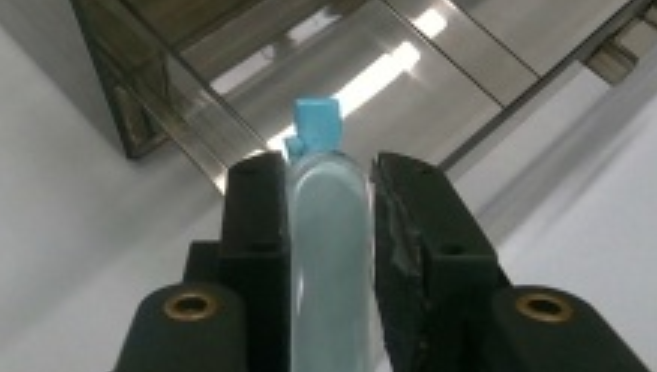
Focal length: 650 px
sensor-to-open drawer seen at (370, 31) distance: 0.242 m
the surface at (16, 40) range from camera: 0.225 m
viewer distance to the blue cap seen at (316, 124): 0.103 m
deeper object, the surface at (37, 91) vs the surface at (289, 169): the surface at (37, 91)
the surface at (406, 181) range from camera: 0.102 m
farther item, the surface at (226, 88) vs the surface at (43, 370): the surface at (226, 88)
direct distance the blue cap seen at (316, 124)–the surface at (16, 40): 0.168 m
straight-line distance the open drawer seen at (370, 31) to the surface at (226, 88): 0.058 m
